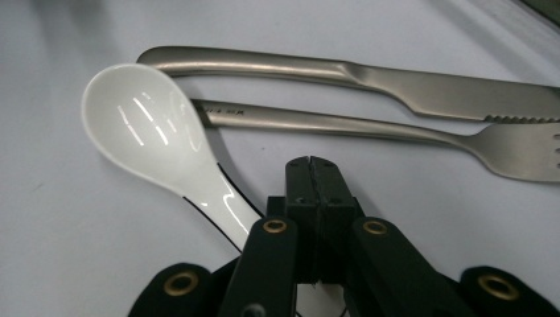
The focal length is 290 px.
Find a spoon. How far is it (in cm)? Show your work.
Position in the image: (143, 124)
Endpoints: (153, 183), (199, 116)
Apparent span = sqrt((199 - 153)**2 + (183 - 116)**2) = 81 px
True span ~ 3.3 cm
Depth = focal length * true span / apparent span = 290 * 3.3 / 81 = 11.8 cm
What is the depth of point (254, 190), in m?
0.116
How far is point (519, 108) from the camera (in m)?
0.110
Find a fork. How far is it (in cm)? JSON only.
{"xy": [515, 148], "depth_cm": 10.4}
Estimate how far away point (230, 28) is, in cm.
15.5
